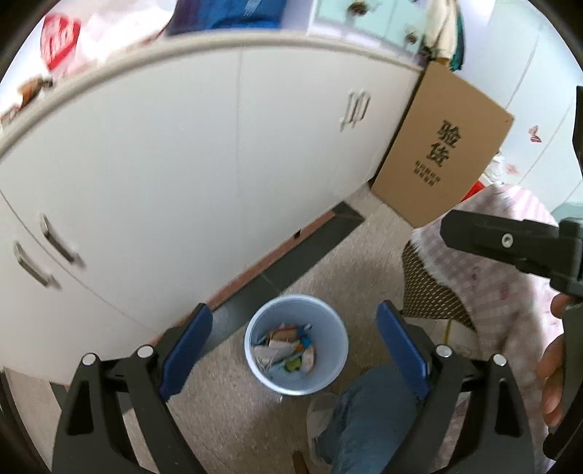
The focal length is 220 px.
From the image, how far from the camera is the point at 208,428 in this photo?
51.9 cm

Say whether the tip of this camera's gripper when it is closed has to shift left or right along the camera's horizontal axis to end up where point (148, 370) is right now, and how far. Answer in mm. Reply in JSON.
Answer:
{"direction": "left", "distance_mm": 52}

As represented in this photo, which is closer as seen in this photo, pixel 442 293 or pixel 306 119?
pixel 442 293

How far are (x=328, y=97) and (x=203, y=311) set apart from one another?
525 mm

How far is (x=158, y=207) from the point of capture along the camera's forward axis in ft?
1.087

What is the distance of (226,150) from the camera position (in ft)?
1.189

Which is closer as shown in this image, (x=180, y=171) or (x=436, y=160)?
(x=180, y=171)

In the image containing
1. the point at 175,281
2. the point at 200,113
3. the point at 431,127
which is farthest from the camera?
the point at 431,127

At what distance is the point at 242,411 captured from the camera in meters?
0.578

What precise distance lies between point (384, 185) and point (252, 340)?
104.2cm

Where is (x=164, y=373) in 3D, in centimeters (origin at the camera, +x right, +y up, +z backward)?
(-4.6, -4.6, -6.1)

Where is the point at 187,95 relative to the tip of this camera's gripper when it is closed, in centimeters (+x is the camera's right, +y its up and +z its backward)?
(-14.3, 23.6, -10.1)

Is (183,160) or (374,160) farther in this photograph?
(374,160)

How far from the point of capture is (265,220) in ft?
2.144

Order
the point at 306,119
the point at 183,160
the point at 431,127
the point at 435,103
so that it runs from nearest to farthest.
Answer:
the point at 183,160 < the point at 306,119 < the point at 435,103 < the point at 431,127

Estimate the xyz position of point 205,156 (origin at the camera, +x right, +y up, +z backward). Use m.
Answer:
(-0.148, 0.147, -0.339)

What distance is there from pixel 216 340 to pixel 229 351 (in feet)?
0.191

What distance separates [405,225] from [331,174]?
63.6 cm

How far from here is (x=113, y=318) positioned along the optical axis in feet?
1.270

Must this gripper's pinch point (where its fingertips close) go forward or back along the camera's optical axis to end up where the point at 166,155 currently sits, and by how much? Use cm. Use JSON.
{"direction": "forward", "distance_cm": 14.6}

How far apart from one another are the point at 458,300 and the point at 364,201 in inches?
35.35

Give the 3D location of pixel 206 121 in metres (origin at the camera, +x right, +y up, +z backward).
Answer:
(-0.133, 0.186, -0.288)

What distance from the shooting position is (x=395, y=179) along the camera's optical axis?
108.1cm

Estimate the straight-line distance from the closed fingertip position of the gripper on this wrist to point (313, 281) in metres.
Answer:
0.766

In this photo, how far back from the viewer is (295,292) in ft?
2.782

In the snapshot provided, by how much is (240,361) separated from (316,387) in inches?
13.32

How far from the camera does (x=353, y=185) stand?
1.036 meters
